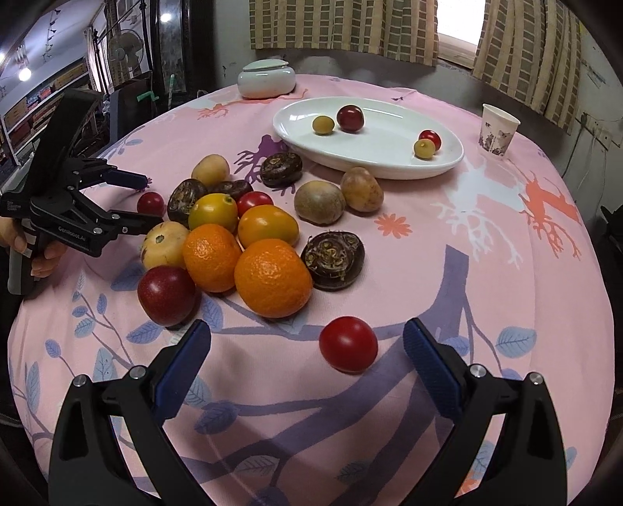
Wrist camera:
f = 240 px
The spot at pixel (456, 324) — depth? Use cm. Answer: It's about 13.6 cm away.
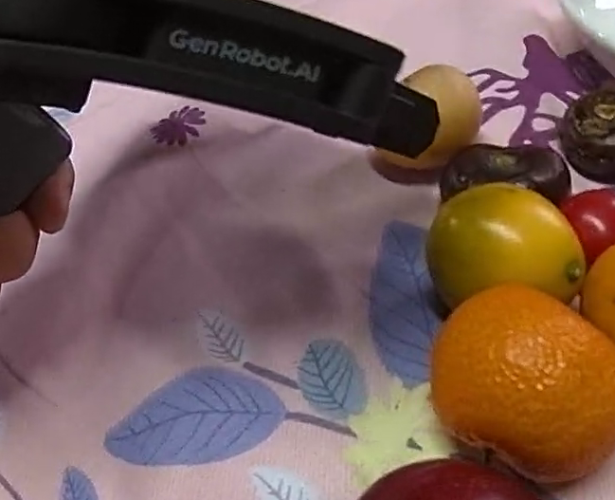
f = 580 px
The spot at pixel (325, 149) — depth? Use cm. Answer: It's about 23.1 cm away.
